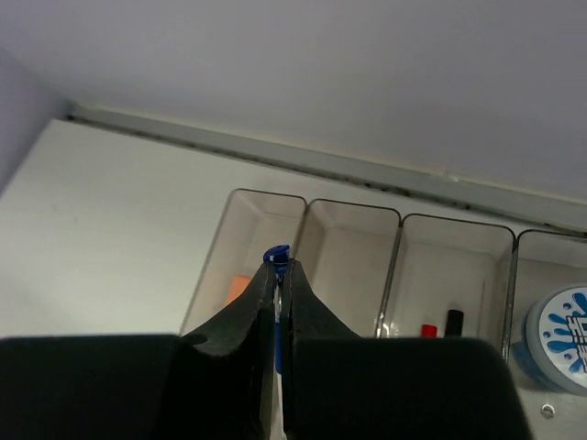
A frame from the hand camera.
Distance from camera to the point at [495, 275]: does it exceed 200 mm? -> Yes.
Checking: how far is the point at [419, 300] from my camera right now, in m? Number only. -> 0.308
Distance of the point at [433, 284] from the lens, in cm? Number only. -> 30.9
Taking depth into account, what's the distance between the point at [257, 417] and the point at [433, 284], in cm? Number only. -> 27.2
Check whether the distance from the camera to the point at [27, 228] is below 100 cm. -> Yes.
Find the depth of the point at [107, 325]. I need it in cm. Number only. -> 40.3
